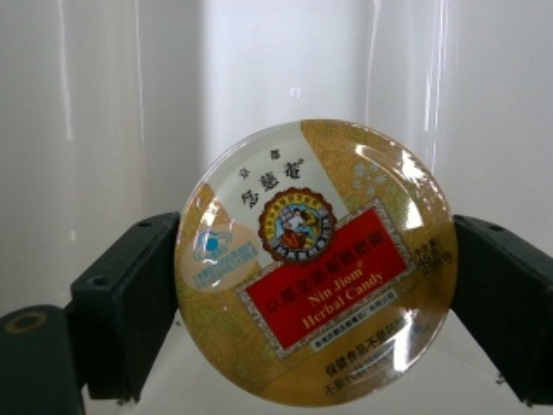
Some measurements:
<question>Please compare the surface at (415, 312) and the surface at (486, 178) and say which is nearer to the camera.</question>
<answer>The surface at (415, 312).</answer>
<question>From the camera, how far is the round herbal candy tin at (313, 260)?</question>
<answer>About 0.082 m.</answer>
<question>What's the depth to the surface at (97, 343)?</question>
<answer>About 0.066 m.</answer>
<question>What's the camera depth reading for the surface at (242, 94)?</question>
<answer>About 0.190 m.</answer>
